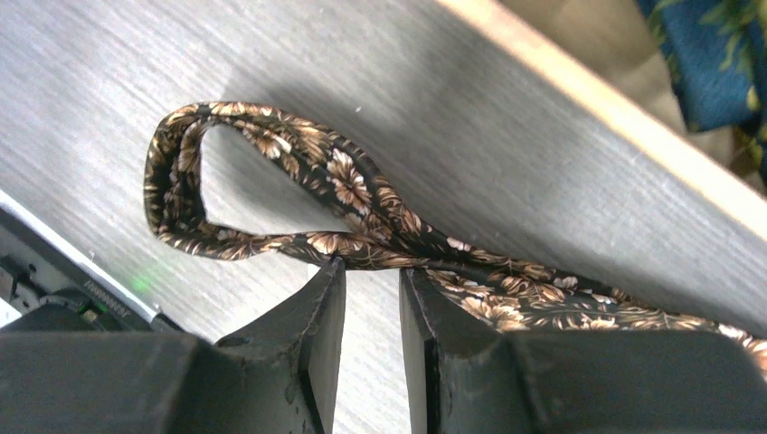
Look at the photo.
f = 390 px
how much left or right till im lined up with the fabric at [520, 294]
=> 5.6 cm right
